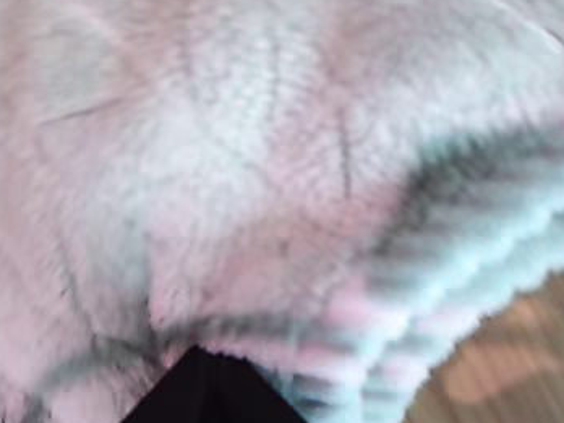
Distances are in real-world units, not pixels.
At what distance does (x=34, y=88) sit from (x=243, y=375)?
63mm

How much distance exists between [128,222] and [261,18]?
1.65 inches

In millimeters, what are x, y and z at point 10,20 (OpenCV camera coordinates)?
(-49, -35, 130)

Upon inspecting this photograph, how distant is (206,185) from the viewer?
0.126m

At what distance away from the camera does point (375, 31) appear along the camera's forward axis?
0.122 metres

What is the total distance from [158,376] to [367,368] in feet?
0.118

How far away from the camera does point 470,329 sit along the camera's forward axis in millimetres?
126

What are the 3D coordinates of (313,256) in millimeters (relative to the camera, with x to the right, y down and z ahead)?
(5, 8, 123)

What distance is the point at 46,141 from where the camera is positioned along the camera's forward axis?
0.421ft

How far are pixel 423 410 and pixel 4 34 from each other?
10.0cm

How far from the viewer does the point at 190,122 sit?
125 millimetres

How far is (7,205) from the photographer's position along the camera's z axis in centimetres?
13.0

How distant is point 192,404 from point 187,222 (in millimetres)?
34

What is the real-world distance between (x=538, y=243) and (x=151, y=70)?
0.070m

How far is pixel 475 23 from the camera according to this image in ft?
0.391

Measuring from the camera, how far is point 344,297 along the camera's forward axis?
0.122 metres

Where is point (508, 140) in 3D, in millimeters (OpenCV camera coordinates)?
(35, -11, 120)

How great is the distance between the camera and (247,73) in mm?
125
